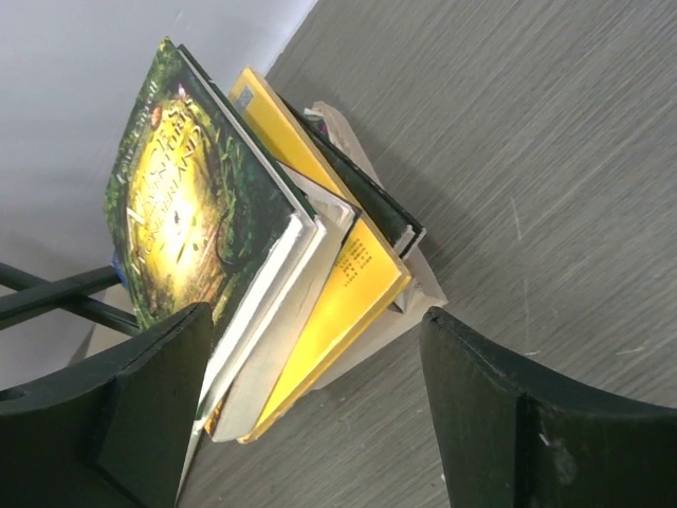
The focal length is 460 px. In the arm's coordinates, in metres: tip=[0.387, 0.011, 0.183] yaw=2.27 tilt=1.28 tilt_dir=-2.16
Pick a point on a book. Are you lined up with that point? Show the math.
Book: pixel (369, 272)
Going straight down, the gripper lands at: (511, 351)
Gap right in the picture ≈ -0.026 m
Gap up in the picture ≈ 0.033 m
Picture right, in the arm's axes = (cos(yaw), sin(yaw)) = (cos(2.27), sin(2.27)) = (-0.644, 0.765)
Picture up, in the arm's axes = (-sin(yaw), cos(yaw)) = (-0.765, -0.644)
Move = gap right × picture right + gap up × picture up = -0.026 × (-0.644, 0.765) + 0.033 × (-0.765, -0.644) = (-0.009, -0.041) m
Goal = tip + move = (0.387, 0.011) + (-0.009, -0.041) = (0.378, -0.030) m
Distance to move = √((-0.009)² + (-0.041)²) = 0.042 m
Lined up (within 0.02 m)? 0.042 ≥ 0.02, so no
